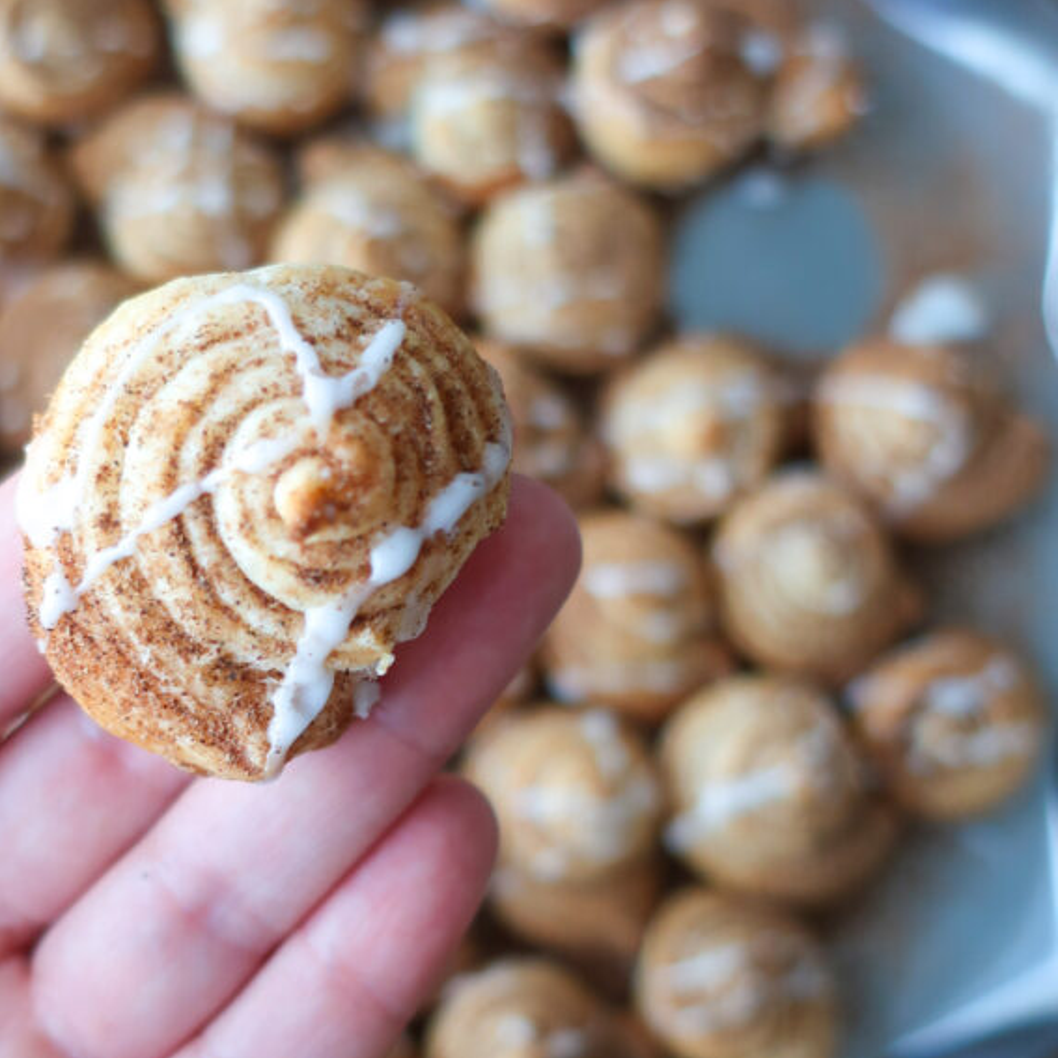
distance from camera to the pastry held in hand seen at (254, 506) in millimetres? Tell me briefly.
Depth: 200 mm.
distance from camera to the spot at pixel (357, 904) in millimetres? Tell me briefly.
Depth: 238 mm.
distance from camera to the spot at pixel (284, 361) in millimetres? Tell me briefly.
Depth: 202 mm.
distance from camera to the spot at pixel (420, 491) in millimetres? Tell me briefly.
Depth: 203 mm.
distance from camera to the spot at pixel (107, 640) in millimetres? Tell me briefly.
Depth: 210 mm.
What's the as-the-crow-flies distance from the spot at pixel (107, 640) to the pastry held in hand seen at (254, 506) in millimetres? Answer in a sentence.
My estimate is 21 mm.
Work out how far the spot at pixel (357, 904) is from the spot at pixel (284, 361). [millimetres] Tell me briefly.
approx 65 mm
